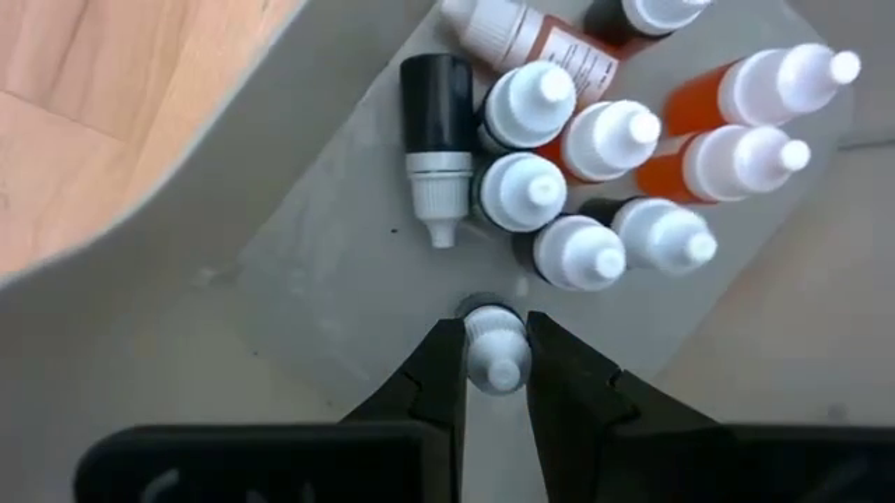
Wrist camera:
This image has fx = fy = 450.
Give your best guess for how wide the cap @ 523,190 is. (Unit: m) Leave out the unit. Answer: 0.018
